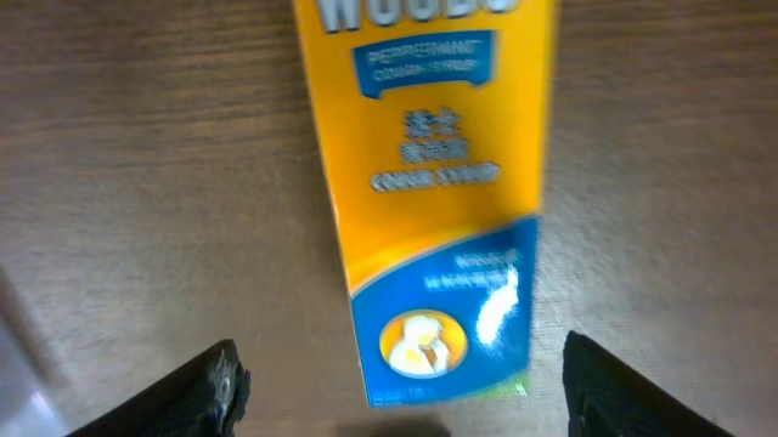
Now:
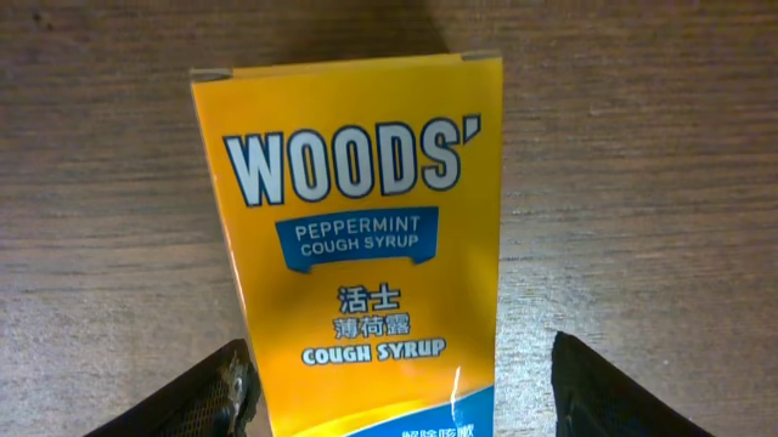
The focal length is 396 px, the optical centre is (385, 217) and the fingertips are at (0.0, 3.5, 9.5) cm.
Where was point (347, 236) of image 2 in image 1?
[413, 60]
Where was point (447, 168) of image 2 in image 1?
out of view
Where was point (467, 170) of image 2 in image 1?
out of view
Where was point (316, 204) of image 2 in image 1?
[388, 29]
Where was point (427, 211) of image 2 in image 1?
[485, 34]
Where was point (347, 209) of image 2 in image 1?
[414, 33]
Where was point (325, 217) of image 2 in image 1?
[395, 42]
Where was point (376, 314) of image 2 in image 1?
[437, 138]
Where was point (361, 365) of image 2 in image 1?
[423, 190]
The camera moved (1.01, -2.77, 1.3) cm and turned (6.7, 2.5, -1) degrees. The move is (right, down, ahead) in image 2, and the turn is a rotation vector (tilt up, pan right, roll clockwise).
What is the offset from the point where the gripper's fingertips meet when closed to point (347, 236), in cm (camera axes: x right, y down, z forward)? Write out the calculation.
In image 1: (413, 60)
Lens distortion: small
Corrected for the turn = (413, 60) rotated by (-6.7, -2.5, 1) degrees = (397, 112)
Parallax in y = 112 - 236 = -124 px
Pixels from centre = 112 - 217 = -105 px
Depth = (focal length * move down - pixels from centre * move ahead) / parallax = (396 * (-2.77) - (-105) * 1.3) / (-124) = (-1096.92 - (-136.5)) / (-124) = -960.42 / (-124) = 7.7 cm
Right of the camera = (x - centre x) * depth / focal length = (347 - 385) * 7.7 / 396 = -0.7 cm
Down from the camera = (y - centre y) * depth / focal length = (236 - 217) * 7.7 / 396 = 0.4 cm
Offset = (right, down, depth) - fingertips = (-0.7, 0.4, 7.7) - (0.0, 3.5, 9.5) = (-0.7, -3.1, -1.8) cm
Between the fingers? no
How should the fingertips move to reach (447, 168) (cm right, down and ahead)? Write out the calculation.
In image 1: out of view, so can't triangulate
Depth by eye: about 7.5 cm
Right of the camera = (x - centre x) * depth / focal length = (447 - 385) * 7.5 / 396 = 1.2 cm
Down from the camera = (y - centre y) * depth / focal length = (168 - 217) * 7.5 / 396 = -0.9 cm
Offset = (right, down, depth) - fingertips = (1.2, -0.9, 7.5) - (0.0, 3.5, 9.5) = (1.2, -4.4, -2.0) cm
Between the fingers? no
